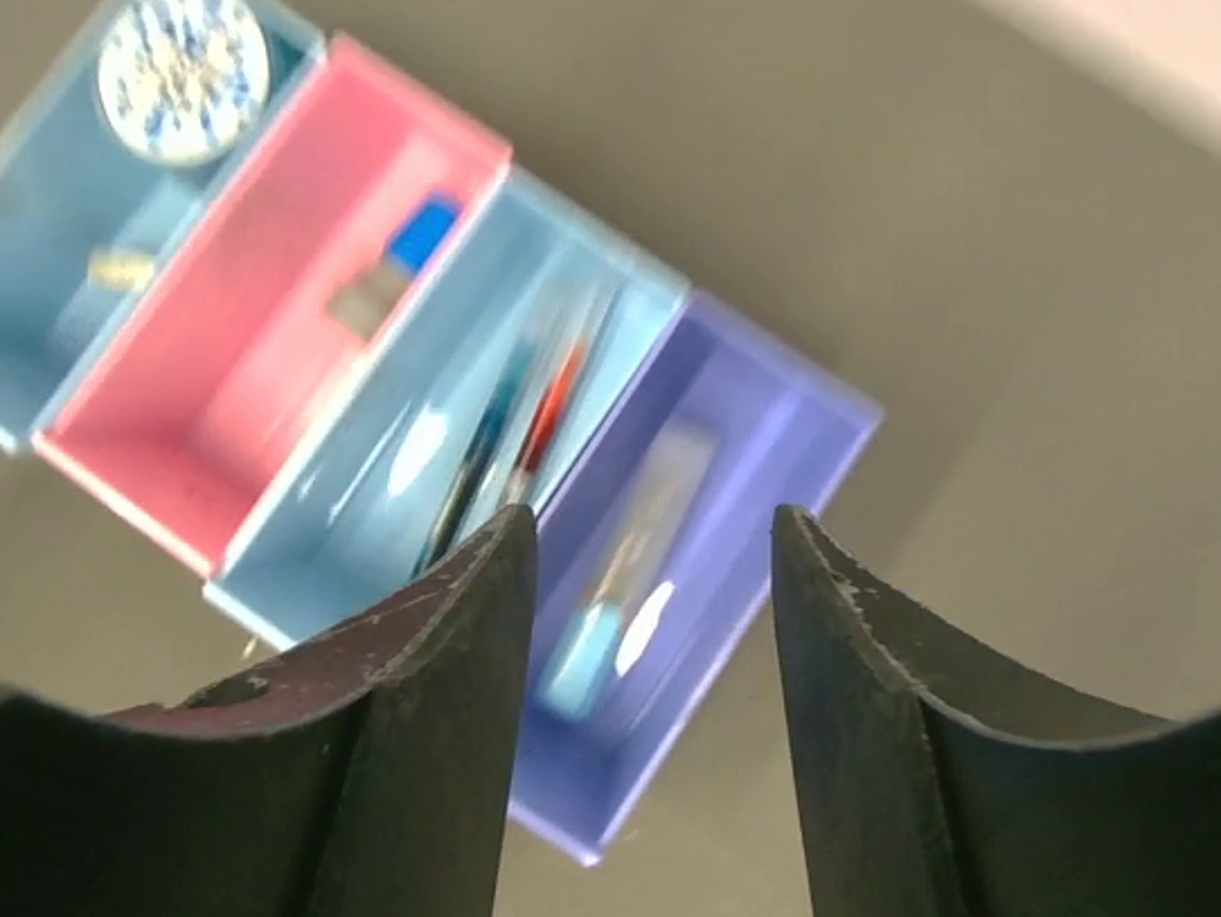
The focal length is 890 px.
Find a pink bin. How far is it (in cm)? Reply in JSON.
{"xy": [183, 422], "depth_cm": 34.7}
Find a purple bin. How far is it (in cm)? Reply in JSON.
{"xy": [789, 426], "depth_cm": 35.4}
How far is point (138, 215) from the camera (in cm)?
36.3
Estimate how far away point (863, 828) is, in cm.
7.9
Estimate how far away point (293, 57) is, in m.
0.299
